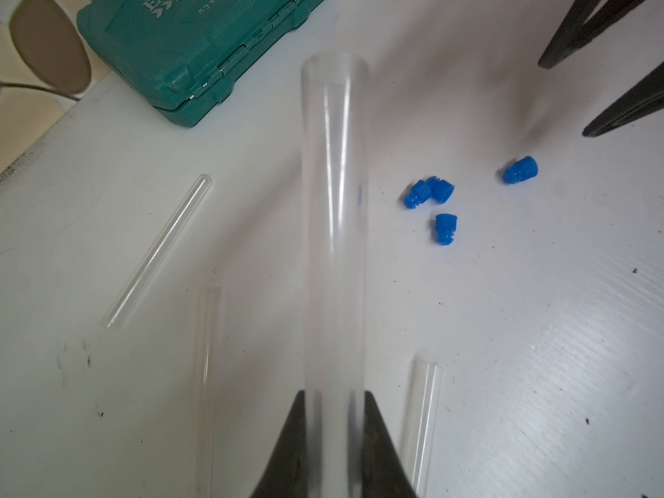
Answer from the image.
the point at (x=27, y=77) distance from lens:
337 millimeters.
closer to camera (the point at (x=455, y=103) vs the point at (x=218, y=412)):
The point at (x=218, y=412).
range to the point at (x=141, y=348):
236 millimeters.
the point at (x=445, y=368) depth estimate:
193 millimeters.
